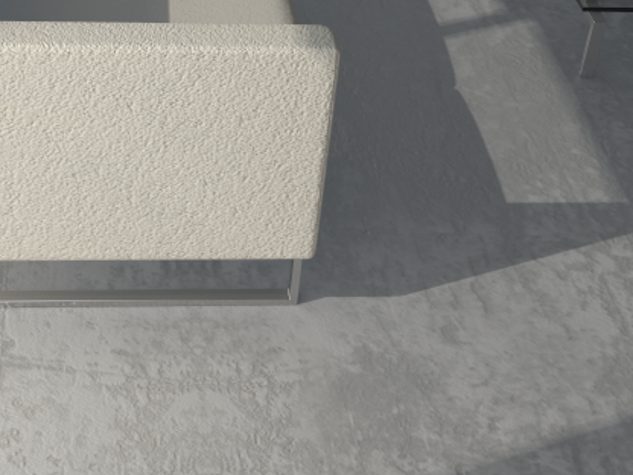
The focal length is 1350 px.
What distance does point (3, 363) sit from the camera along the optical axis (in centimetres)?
239

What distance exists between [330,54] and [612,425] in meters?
0.83

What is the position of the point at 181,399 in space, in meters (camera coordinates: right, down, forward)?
(-0.24, 0.29, 2.36)

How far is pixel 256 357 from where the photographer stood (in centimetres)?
247

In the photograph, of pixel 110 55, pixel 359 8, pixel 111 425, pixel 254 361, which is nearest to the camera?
pixel 110 55

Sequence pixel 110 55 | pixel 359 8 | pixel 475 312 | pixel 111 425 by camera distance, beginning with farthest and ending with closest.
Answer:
pixel 359 8
pixel 475 312
pixel 111 425
pixel 110 55

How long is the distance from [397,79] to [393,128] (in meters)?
0.22

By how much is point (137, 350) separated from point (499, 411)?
0.66m

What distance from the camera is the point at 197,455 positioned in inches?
89.0

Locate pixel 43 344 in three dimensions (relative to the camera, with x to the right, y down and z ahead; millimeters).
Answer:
(-499, 196, 2436)

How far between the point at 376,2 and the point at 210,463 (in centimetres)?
170

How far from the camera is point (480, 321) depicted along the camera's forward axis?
2.61 metres

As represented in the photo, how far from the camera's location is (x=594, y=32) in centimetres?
330

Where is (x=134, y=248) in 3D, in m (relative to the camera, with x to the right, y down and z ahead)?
(-0.32, 0.02, 2.39)

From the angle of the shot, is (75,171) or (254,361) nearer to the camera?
(75,171)

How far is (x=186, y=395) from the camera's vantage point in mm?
2371

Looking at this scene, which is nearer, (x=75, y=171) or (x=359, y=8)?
(x=75, y=171)

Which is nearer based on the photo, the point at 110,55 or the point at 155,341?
the point at 110,55

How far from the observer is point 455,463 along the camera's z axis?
231 centimetres

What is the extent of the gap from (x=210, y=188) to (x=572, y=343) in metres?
0.77

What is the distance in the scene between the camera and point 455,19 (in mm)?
3555

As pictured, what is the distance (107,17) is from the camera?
2631 millimetres

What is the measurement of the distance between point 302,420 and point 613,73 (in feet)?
4.87
